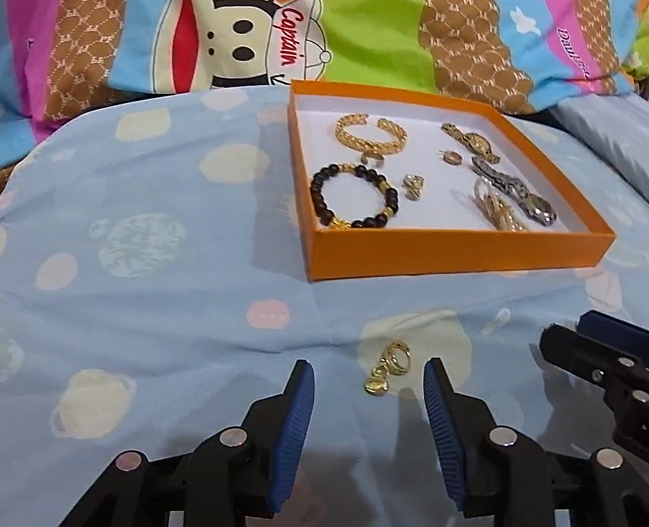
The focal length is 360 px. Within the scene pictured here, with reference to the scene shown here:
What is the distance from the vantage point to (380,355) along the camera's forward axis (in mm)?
153

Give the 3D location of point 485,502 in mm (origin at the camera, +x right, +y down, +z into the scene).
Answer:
(31, 49, 56)

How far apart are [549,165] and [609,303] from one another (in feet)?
0.42

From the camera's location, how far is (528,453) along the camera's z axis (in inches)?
2.46

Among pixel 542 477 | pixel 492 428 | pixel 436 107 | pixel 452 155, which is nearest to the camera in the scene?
pixel 542 477

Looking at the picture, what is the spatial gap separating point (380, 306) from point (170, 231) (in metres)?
0.12

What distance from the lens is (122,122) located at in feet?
0.92

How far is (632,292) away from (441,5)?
1.419 feet

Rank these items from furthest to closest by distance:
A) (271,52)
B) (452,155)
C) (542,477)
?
(271,52) → (452,155) → (542,477)

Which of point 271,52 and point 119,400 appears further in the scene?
point 271,52

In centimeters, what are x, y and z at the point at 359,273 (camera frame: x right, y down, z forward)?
(1.7, 0.5, 17.8)

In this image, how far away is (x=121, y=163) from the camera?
0.23m

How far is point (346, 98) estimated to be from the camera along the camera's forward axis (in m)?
0.31

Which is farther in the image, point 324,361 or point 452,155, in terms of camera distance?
point 452,155

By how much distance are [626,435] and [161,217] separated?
0.799 ft

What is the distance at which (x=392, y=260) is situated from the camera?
0.17 metres

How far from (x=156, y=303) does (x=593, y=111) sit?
23.12 inches

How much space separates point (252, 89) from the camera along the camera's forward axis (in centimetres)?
33.7

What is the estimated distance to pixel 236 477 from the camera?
0.220 feet

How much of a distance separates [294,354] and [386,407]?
0.147 ft

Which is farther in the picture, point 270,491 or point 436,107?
point 436,107

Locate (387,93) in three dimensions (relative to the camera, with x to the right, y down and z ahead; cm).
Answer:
(5.5, -16.0, 31.1)

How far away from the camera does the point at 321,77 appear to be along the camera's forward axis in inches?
15.42
